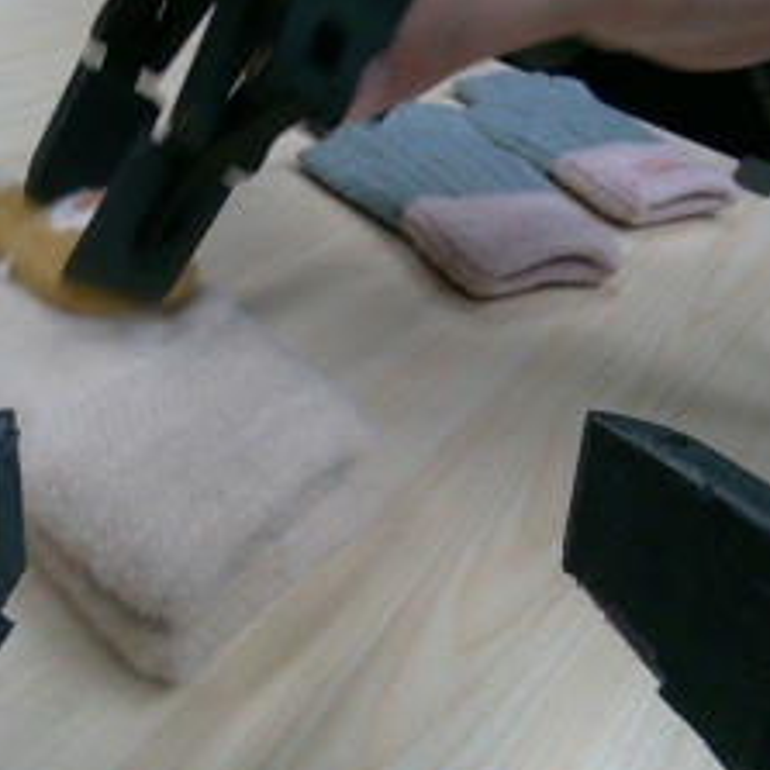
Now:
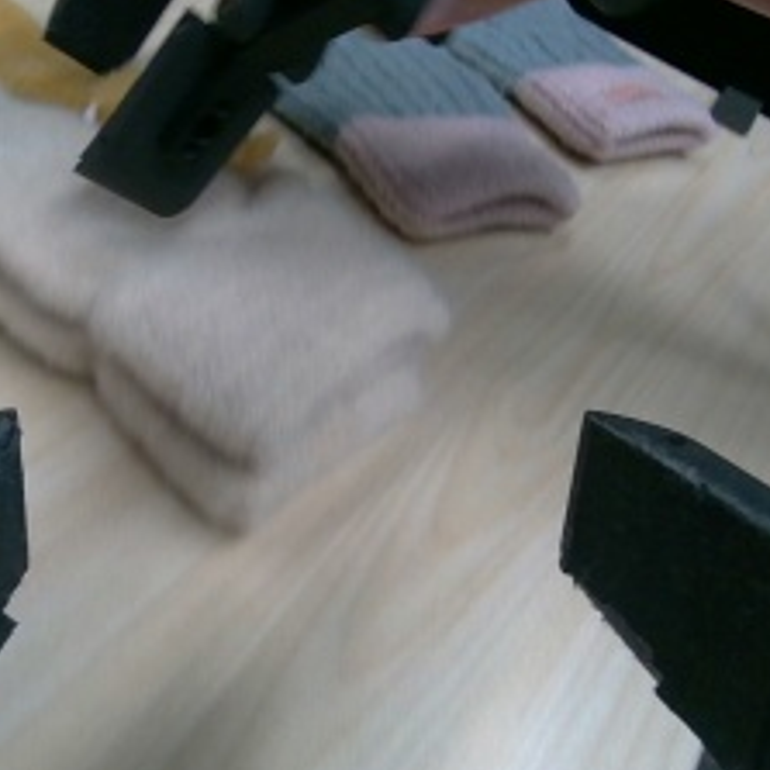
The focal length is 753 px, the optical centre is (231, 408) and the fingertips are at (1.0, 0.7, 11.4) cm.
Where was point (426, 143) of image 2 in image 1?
[482, 215]
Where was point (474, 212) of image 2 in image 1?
[530, 271]
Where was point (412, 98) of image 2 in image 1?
[464, 180]
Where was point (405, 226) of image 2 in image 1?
[471, 286]
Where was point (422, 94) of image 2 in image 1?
[472, 177]
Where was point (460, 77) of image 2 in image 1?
[504, 161]
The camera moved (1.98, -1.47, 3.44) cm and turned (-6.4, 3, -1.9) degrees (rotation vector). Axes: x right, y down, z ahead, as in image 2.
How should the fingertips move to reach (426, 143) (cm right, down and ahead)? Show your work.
Same point in image 1: (482, 215)
Lens distortion: small
Corrected for the turn = (482, 215) rotated by (6.4, -3, 1.9) degrees = (455, 134)
Parallax in x = 455 − 426 = 29 px
Pixels from centre = 455 − 231 = 224 px
Depth = (focal length × move right − pixels from centre × move ahead) / parallax = (753 × 1.98 − 224 × 3.44) / 29 = (1490.94 − 770.56) / 29 = 720.38 / 29 = 24.8 cm
Right of the camera = (x − centre x) × depth / focal length = (426 − 231) × 24.8 / 753 = 6.4 cm
Down from the camera = (y − centre y) × depth / focal length = (143 − 408) × 24.8 / 753 = -8.7 cm
Offset = (right, down, depth) − fingertips = (6.4, -8.7, 24.8) − (1.0, 0.7, 11.4) = (5.4, -9.4, 13.4) cm
Between the fingers? no
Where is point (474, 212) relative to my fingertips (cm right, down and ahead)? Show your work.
Same point in image 1: (530, 271)
Lens distortion: small
Corrected for the turn = (530, 271) rotated by (6.4, -3, 1.9) degrees = (498, 195)
Parallax in x = 498 − 474 = 24 px
Pixels from centre = 498 − 231 = 267 px
Depth = (focal length × move right − pixels from centre × move ahead) / parallax = (753 × 1.98 − 267 × 3.44) / 24 = (1490.94 − 918.48) / 24 = 572.46 / 24 = 23.9 cm
Right of the camera = (x − centre x) × depth / focal length = (474 − 231) × 23.9 / 753 = 7.7 cm
Down from the camera = (y − centre y) × depth / focal length = (212 − 408) × 23.9 / 753 = -6.2 cm
Offset = (right, down, depth) − fingertips = (7.7, -6.2, 23.9) − (1.0, 0.7, 11.4) = (6.7, -6.9, 12.5) cm
Between the fingers? no
